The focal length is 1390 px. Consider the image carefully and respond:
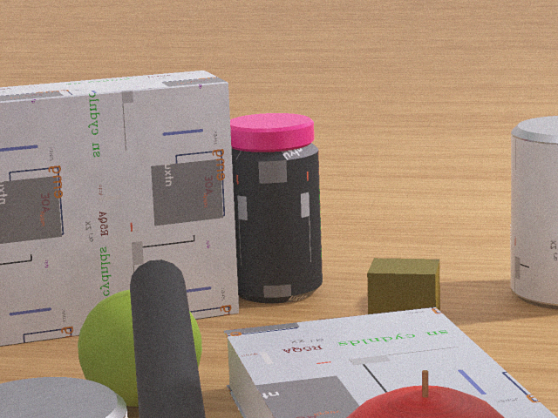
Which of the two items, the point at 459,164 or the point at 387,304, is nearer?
the point at 387,304

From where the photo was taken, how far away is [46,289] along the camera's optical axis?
0.833 meters

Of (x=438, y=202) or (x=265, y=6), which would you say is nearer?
(x=438, y=202)

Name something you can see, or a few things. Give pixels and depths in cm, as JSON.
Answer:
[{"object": "block", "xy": [403, 285], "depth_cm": 82.4}]

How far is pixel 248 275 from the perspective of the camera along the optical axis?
2.914 ft

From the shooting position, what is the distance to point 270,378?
0.676 meters

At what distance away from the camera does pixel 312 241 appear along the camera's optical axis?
35.07 inches

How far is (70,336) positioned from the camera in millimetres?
845

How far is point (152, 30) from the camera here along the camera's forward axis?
2384 mm

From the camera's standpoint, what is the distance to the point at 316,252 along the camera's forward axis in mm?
897

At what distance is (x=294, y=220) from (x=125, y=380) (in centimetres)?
21.0

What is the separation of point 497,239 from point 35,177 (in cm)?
36.9

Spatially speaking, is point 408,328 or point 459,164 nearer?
point 408,328

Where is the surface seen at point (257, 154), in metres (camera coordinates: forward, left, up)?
(0.869, 0.013, 0.034)

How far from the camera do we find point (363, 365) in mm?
689

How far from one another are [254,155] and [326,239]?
187 mm

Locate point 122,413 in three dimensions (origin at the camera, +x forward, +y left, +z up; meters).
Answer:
(0.641, 0.072, -0.094)

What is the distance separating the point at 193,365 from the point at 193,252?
373mm
